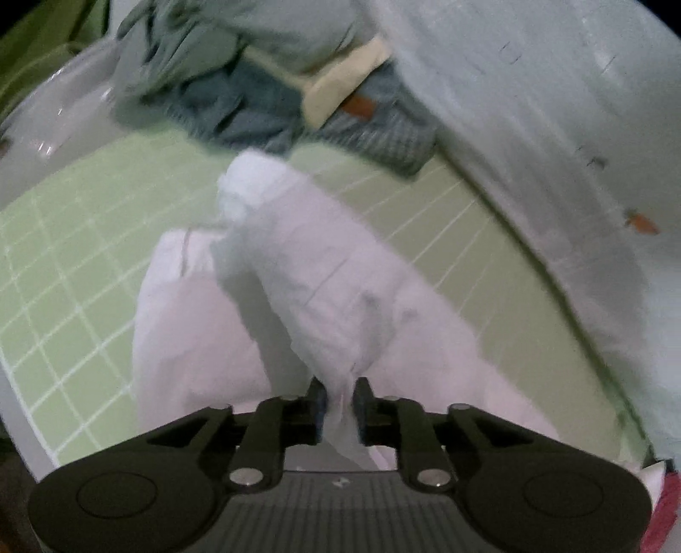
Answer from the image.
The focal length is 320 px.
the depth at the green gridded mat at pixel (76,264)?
approximately 201 mm
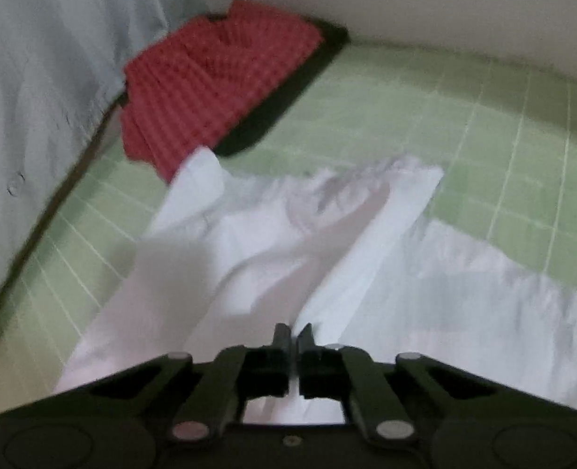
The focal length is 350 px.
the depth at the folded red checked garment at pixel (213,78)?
approximately 383 mm
